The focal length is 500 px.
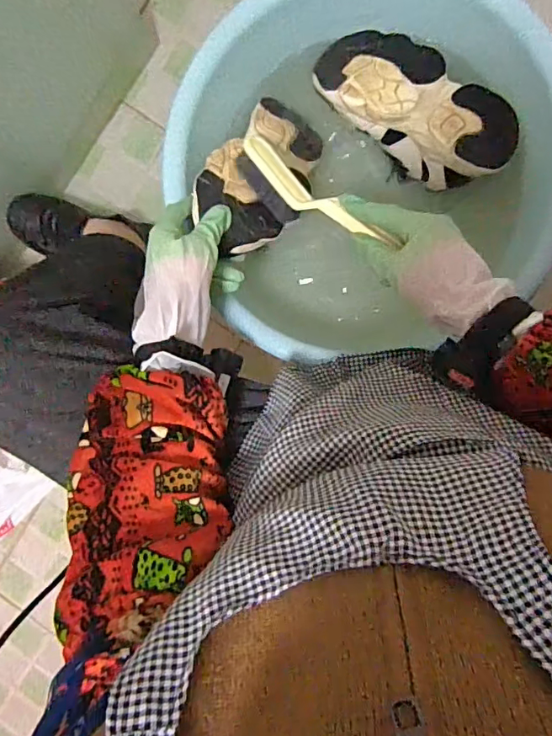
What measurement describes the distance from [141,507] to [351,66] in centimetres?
53.7

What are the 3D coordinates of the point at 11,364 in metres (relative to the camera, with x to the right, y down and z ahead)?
(-0.226, -0.002, 0.442)

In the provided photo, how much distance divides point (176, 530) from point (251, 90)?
52.2 centimetres

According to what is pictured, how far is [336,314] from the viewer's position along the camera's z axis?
667 mm

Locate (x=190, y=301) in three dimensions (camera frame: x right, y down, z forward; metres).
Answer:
(-0.076, -0.059, 0.457)

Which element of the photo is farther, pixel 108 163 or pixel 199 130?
pixel 108 163

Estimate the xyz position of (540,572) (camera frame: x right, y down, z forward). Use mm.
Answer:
(119, 92, 214)

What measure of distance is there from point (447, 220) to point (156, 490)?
345 mm

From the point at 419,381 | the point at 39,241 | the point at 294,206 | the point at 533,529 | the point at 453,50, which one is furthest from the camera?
the point at 39,241

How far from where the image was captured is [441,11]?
55.0 cm

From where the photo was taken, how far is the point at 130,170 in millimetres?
945

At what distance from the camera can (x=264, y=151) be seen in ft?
1.738

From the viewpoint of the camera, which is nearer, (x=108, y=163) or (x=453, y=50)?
(x=453, y=50)

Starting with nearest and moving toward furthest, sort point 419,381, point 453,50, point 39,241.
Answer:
point 419,381 < point 453,50 < point 39,241

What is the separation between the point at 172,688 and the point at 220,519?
6.69 inches

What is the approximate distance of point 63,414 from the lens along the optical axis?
45.6 cm

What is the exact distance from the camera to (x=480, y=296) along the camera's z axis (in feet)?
1.347

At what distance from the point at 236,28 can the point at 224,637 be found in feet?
1.971

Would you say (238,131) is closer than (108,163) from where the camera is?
Yes

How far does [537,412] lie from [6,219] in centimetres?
84.8

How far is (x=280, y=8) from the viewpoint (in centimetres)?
57.3

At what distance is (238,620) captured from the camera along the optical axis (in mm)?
259

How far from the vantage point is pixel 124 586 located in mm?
338
